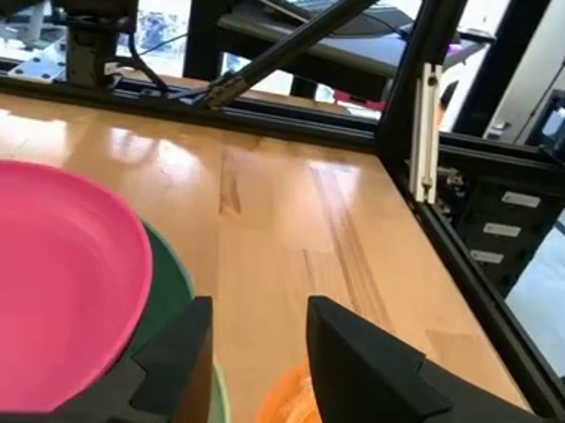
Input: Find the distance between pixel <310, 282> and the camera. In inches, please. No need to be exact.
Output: From the viewpoint of this photo, pixel <310, 282> is 14in away.
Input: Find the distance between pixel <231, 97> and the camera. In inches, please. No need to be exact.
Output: From the viewpoint of this photo, pixel <231, 97> is 22in away.
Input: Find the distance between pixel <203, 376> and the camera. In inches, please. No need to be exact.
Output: From the viewpoint of this photo, pixel <203, 376> is 3in away.
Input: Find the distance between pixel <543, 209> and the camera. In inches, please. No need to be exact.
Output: From the viewpoint of this photo, pixel <543, 209> is 25in away.
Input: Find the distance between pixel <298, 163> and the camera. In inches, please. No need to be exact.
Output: From the viewpoint of this photo, pixel <298, 163> is 21in away.
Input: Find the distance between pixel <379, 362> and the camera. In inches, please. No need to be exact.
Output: From the viewpoint of this photo, pixel <379, 362> is 3in away.
